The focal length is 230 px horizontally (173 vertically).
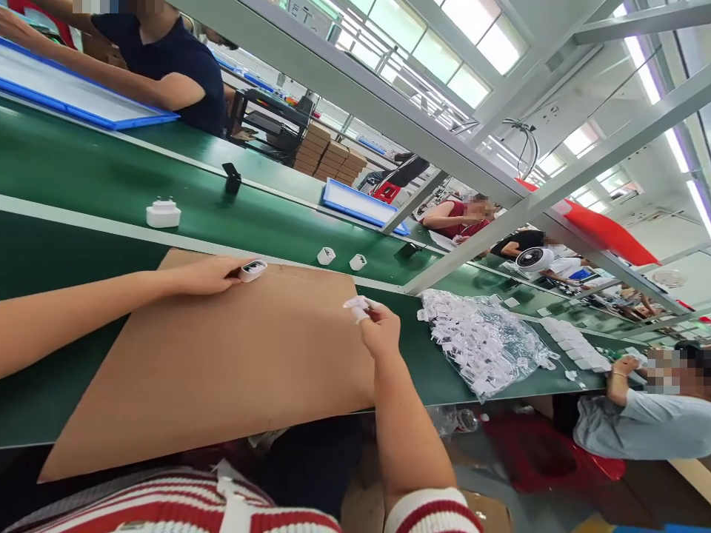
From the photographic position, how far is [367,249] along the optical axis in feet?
3.128

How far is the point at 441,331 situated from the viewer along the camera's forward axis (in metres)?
0.607

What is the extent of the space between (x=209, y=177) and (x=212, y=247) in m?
0.445

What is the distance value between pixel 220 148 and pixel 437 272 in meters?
1.075

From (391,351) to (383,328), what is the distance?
4.7 centimetres

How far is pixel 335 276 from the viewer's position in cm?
62.2

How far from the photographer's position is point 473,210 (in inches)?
57.51

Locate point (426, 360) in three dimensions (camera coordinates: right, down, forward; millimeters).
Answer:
(177, 309, 556)

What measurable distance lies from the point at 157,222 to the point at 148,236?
55 mm

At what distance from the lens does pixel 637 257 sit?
1.848ft

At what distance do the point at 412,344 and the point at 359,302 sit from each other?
0.287m

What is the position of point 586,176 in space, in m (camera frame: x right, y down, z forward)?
(0.436, -0.225, 0.397)

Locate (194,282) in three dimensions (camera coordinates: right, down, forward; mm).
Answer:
(-225, 31, 351)

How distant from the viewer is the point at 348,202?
1.045 metres

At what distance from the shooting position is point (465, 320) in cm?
68.9

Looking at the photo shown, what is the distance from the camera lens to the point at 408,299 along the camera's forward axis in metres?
0.722

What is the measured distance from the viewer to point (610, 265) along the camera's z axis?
2.566 ft

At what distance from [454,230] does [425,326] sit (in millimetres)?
1127
